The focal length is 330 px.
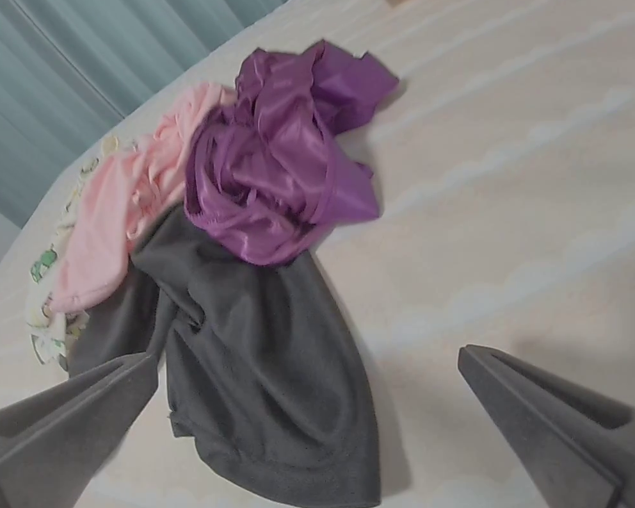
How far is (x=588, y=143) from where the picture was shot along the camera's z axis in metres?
0.15

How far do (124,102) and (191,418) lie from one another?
5.728 ft

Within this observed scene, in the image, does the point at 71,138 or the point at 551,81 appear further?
the point at 71,138

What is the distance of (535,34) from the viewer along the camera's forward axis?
8.17 inches

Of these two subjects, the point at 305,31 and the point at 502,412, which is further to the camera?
the point at 305,31

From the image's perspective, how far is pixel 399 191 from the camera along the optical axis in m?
0.20

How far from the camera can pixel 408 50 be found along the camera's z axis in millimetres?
289

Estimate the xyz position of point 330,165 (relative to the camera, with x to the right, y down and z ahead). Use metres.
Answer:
(0.008, -0.051, 0.189)

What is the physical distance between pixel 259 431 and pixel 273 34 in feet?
2.41

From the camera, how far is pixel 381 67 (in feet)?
0.78

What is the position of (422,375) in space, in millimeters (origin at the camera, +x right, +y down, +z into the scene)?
(46, 54, 143)

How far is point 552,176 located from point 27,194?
9.193 feet

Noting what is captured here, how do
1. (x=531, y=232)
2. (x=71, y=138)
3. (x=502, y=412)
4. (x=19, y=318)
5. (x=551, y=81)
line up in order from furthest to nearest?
(x=71, y=138), (x=19, y=318), (x=551, y=81), (x=531, y=232), (x=502, y=412)

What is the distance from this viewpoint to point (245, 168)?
0.672ft

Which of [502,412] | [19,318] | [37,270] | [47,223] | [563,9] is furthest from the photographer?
[47,223]

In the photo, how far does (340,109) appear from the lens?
0.25 m

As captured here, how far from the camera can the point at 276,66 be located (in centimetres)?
27.9

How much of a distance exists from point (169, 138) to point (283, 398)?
0.23 meters

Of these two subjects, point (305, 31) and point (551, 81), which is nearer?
point (551, 81)

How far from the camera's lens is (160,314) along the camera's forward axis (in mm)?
242

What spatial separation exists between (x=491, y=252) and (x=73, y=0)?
1.77 meters

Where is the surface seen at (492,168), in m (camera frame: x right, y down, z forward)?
(0.102, -0.046, 0.175)

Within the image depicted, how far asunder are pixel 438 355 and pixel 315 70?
0.712 feet
